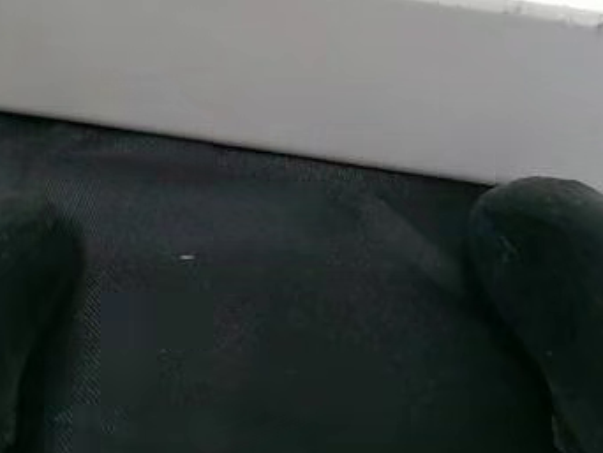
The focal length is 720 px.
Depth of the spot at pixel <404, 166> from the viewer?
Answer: about 11.2cm
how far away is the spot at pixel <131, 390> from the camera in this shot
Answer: about 9.4cm
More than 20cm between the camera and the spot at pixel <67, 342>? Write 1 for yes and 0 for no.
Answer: 0
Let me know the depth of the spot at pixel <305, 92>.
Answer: about 9.9cm
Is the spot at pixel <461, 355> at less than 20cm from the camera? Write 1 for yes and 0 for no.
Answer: 1
